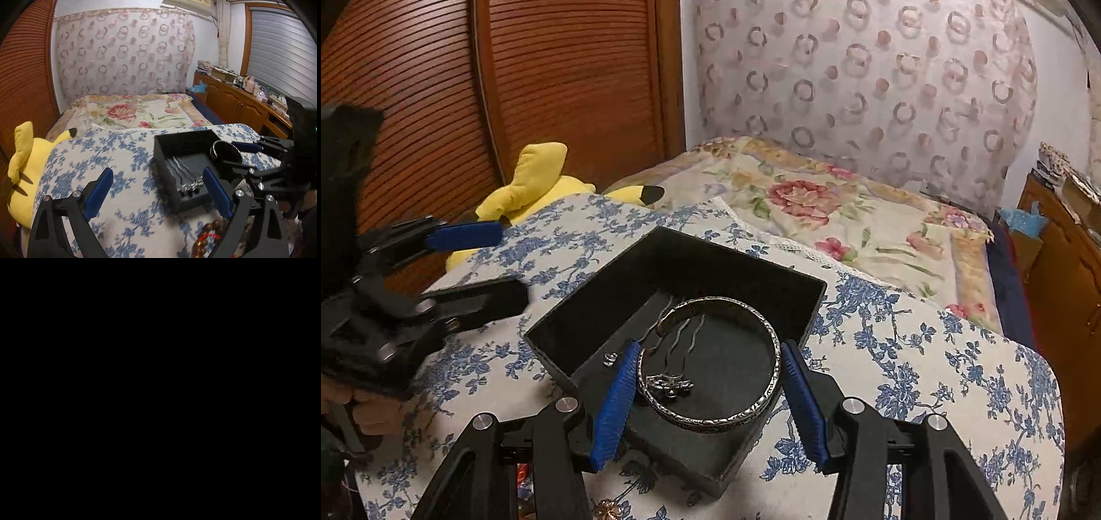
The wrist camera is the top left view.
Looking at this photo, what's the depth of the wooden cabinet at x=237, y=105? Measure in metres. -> That's 1.273 m.
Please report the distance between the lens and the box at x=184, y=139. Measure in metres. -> Looks like 0.240 m.
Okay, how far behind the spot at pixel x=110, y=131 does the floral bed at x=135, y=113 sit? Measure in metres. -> Something like 0.320 m.
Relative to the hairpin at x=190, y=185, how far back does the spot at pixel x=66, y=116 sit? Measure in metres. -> That's about 0.626 m.
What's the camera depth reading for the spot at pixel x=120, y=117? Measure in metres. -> Estimated at 0.919 m.
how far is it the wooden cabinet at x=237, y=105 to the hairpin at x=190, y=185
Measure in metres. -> Estimated: 1.515 m.
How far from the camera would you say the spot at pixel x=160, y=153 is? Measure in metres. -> Maybe 0.192 m.
